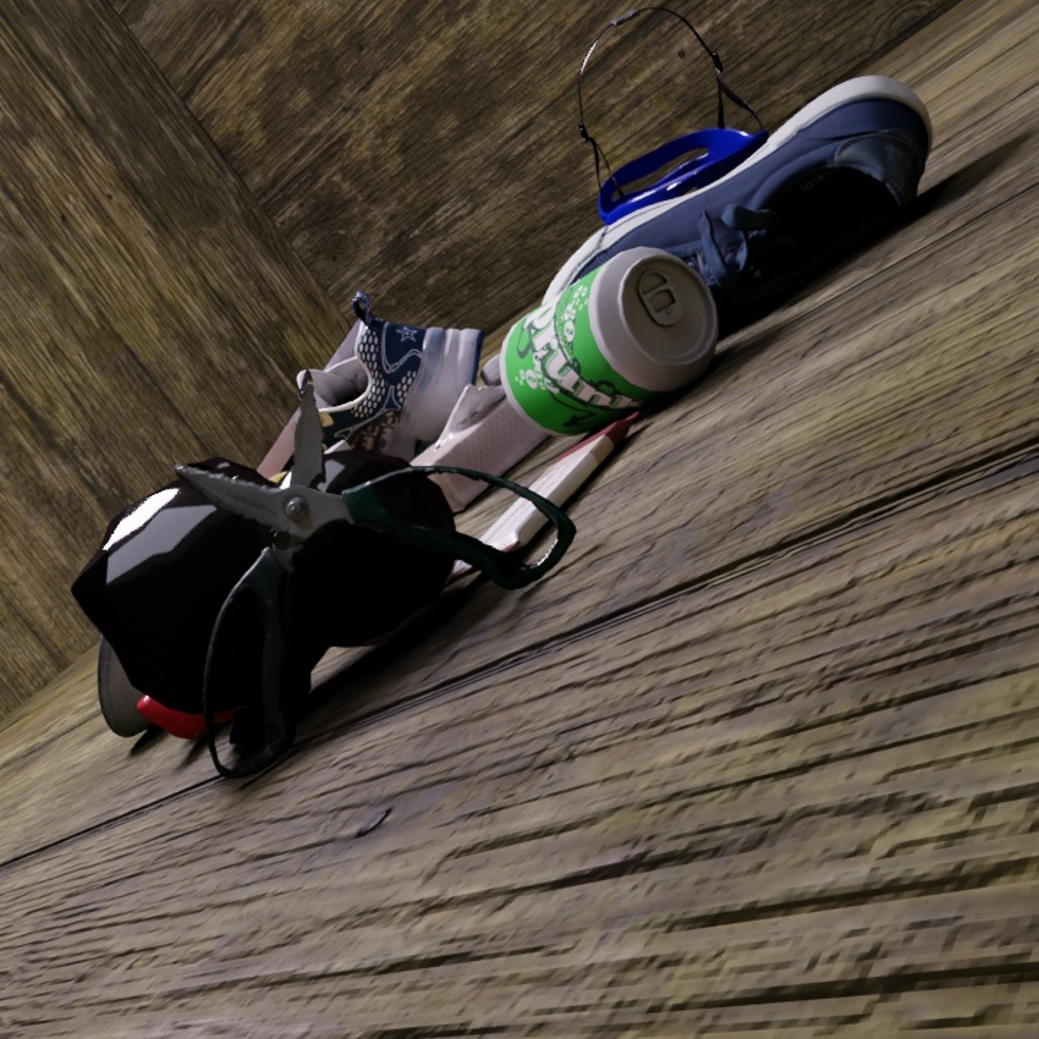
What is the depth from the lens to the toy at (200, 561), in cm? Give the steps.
Opposite edges: (88, 619), (455, 522)
Physical span across the line of sight ≈ 19.9 cm
Apparent span = sqrt((455 - 88)^2 + (619 - 522)^2) = 380 px
Focal length ≈ 1320 px
Distance = focal length * physical span / apparent span = 1320 * 19.9 / 380 = 69.1 cm
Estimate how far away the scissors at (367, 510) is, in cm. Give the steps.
Opposite edges: (206, 751), (560, 504)
Physical span across the line of sight ≈ 20.4 cm
Apparent span = sqrt((560 - 206)^2 + (751 - 504)^2) = 432 px
Distance = focal length * physical span / apparent span = 1320 * 20.4 / 432 = 62.3 cm
